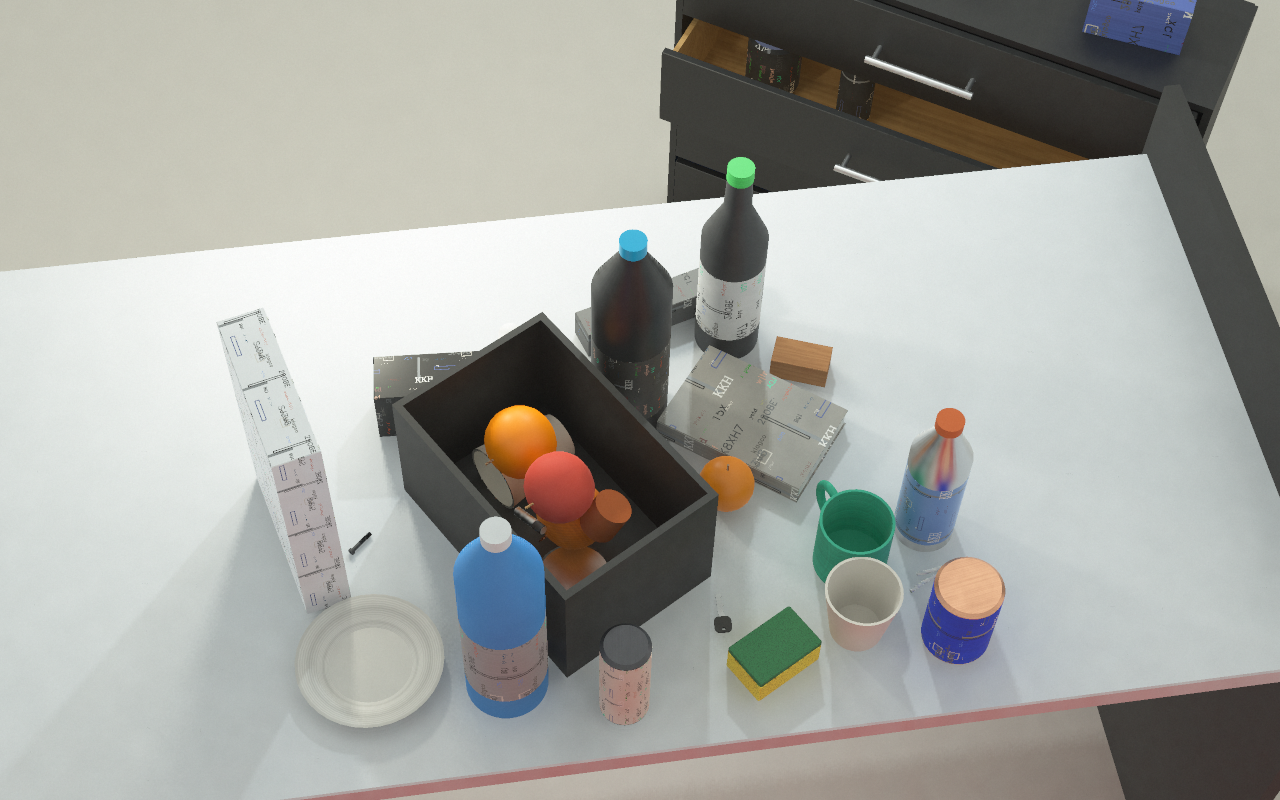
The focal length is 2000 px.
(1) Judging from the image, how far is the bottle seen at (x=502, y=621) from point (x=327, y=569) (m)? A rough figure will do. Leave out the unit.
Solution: 0.3
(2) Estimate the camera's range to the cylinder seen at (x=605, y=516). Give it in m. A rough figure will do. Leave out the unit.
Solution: 2.1
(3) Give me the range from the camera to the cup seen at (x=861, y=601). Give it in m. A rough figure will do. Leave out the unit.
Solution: 2.2
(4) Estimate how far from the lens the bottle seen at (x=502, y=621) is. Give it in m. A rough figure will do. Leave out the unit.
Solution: 1.9
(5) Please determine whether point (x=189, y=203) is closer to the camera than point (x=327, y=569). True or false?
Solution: false
